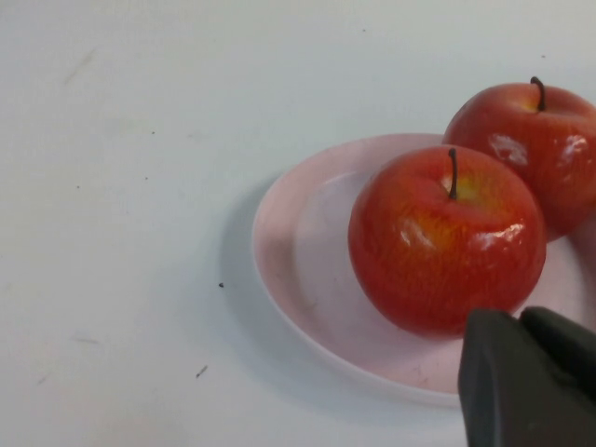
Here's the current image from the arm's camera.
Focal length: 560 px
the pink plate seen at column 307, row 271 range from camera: 0.282 m
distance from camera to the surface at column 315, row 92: 0.422 m
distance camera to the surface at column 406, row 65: 0.451 m
